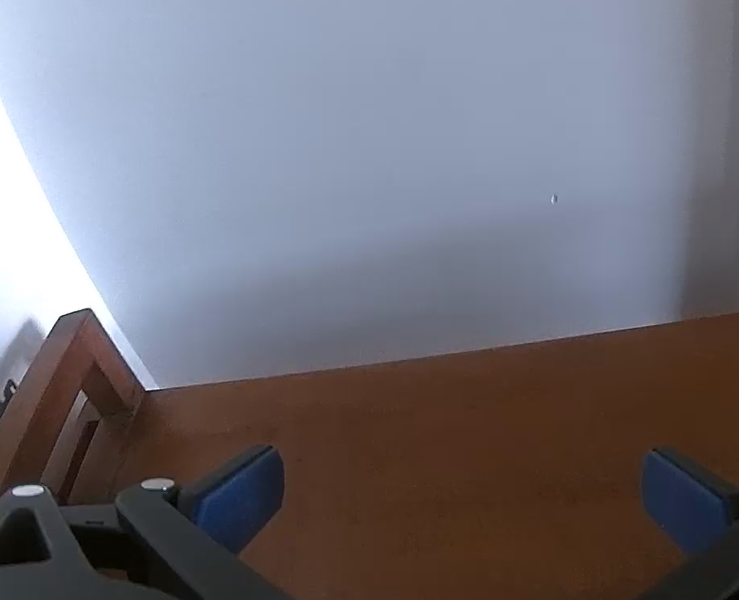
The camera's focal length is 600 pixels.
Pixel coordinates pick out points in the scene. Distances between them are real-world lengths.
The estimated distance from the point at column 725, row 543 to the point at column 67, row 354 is 392 millimeters.
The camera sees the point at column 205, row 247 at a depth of 477 millimeters.
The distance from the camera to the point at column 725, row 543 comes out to 68 millimeters.
